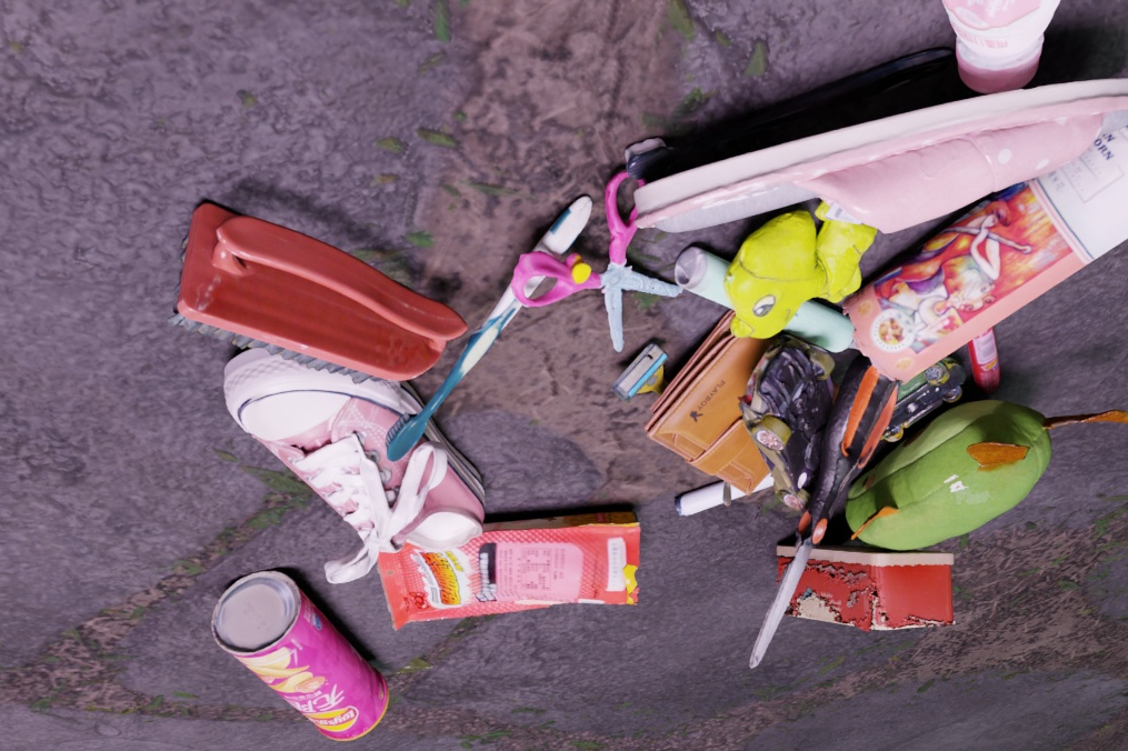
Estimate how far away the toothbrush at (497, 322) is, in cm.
57.7
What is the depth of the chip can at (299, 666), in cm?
85.7
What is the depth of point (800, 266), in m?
0.590
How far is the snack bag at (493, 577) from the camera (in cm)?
82.4
